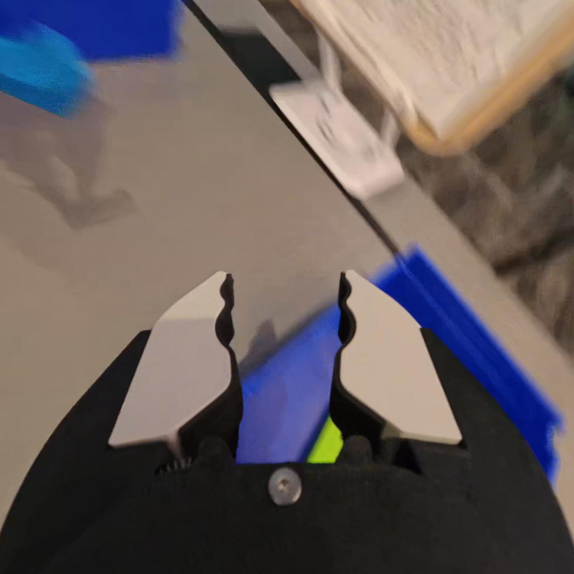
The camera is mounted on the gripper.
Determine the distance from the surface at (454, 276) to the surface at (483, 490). 0.468m
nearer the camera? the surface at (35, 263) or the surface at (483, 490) The surface at (483, 490)
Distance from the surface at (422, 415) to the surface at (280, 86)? 0.579m
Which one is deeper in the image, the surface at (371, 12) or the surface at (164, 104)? The surface at (164, 104)
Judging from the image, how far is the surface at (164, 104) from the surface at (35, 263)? 0.270m
